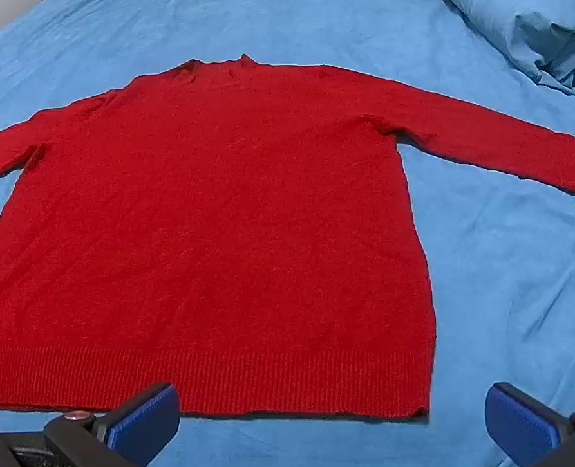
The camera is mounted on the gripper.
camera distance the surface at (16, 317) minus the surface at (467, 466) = 105 mm
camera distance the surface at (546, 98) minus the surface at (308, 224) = 191 mm
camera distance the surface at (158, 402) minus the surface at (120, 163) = -448 mm
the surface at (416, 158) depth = 543 mm
